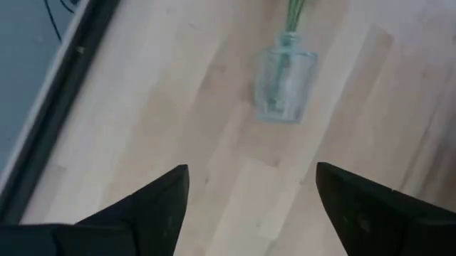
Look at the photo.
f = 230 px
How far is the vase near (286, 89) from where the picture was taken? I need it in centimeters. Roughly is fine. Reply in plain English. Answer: Relative to the camera, the vase near (286, 89) sits at a depth of 31 cm.
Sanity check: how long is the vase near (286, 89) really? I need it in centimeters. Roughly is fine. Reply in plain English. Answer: The longest visible dimension of the vase near (286, 89) is 12 cm.
